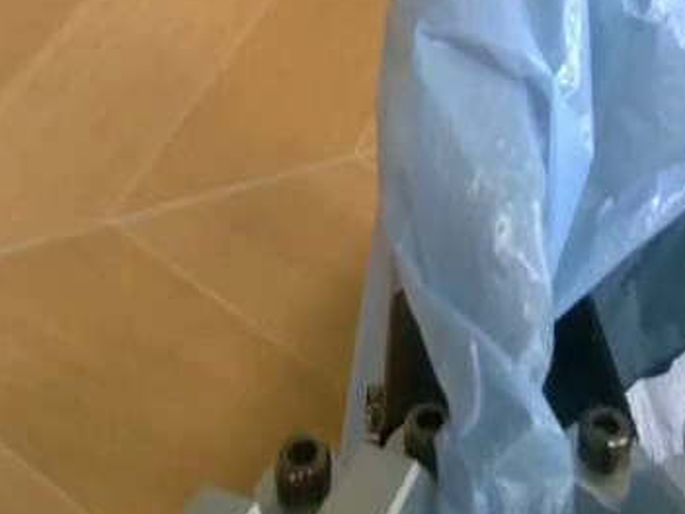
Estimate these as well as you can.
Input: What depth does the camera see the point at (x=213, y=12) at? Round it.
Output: 24 inches
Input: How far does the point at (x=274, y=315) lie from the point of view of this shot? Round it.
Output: 20 inches
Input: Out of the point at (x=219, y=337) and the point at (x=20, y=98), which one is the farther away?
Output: The point at (x=20, y=98)
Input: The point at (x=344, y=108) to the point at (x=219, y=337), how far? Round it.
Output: 7 inches
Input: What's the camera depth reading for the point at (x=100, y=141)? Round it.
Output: 22 inches
